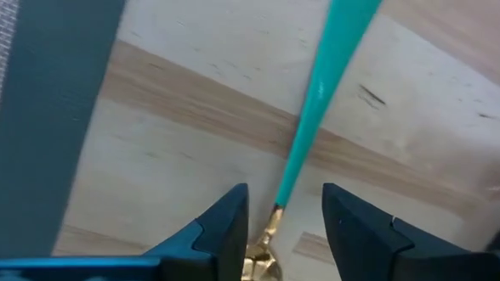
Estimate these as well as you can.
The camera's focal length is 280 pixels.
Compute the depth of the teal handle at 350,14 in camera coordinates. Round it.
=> About 9 centimetres.
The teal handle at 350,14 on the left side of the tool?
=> No.
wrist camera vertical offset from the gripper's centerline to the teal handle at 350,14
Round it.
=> Up 7 centimetres.
